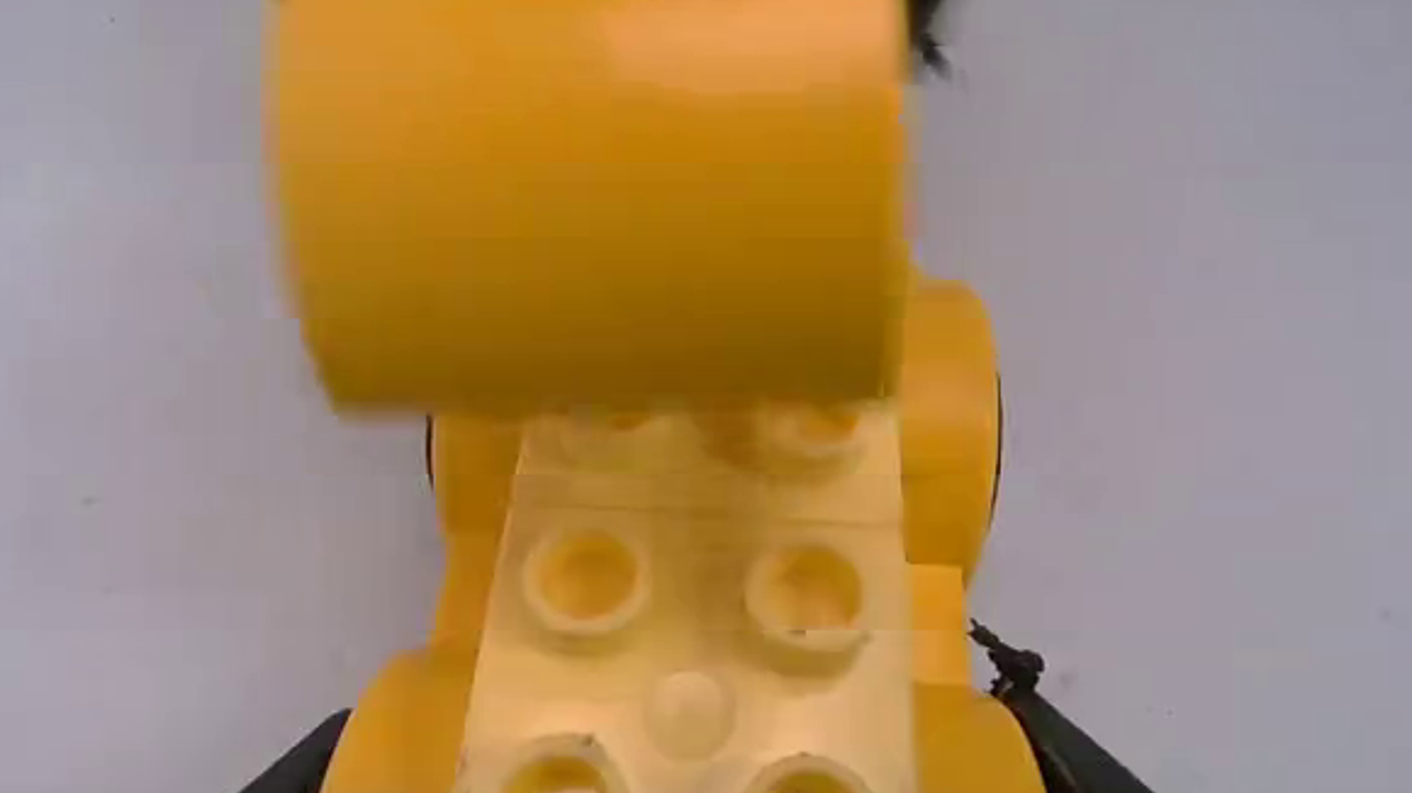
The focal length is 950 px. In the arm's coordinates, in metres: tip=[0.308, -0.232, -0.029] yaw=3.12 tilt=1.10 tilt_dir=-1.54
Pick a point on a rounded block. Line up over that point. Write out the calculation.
Rounded block: at (602, 154)
Going straight down, the gripper lands at: (676, 750)
Gap right in the picture ≈ 0.003 m
Gap up in the picture ≈ 0.009 m
Picture right, in the arm's axes = (cos(yaw), sin(yaw)) = (cos(3.12), sin(3.12)) = (-1.000, 0.022)
Picture up, in the arm's axes = (-sin(yaw), cos(yaw)) = (-0.022, -1.000)
Move = gap right × picture right + gap up × picture up = 0.003 × (-1.000, 0.022) + 0.009 × (-0.022, -1.000) = (-0.003, -0.009) m
Target = tip + move = (0.308, -0.232) + (-0.003, -0.009) = (0.305, -0.241) m
Length of the move = √((-0.003)² + (-0.009)²) = 0.009 m
Lined up to begin with (within 0.02 m)? 0.009 < 0.02, so yes
